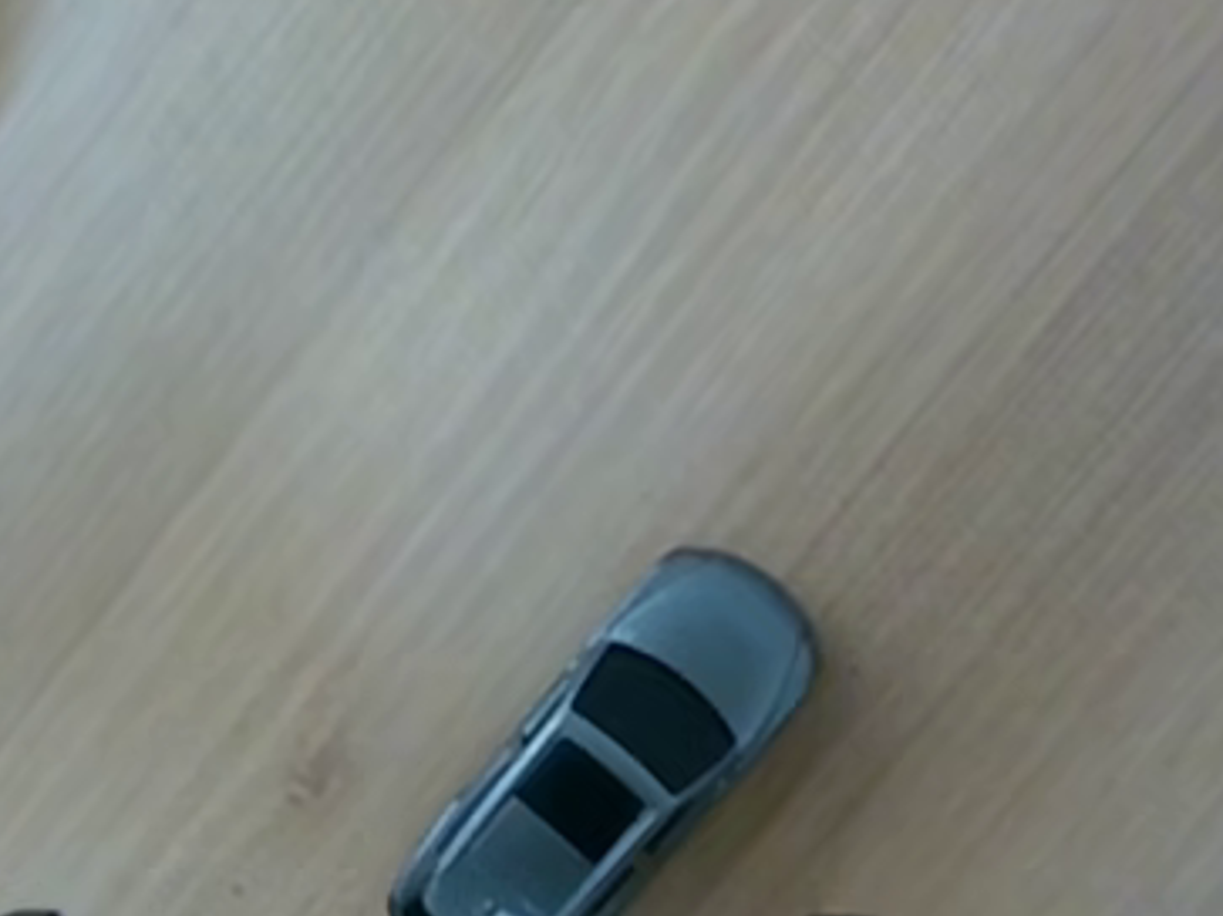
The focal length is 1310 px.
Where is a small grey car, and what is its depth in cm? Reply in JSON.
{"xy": [604, 776], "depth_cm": 16.1}
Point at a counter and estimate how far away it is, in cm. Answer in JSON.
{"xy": [1187, 298], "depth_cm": 17.5}
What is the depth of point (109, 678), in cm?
19.8
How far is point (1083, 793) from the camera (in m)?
0.171
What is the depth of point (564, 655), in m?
0.185
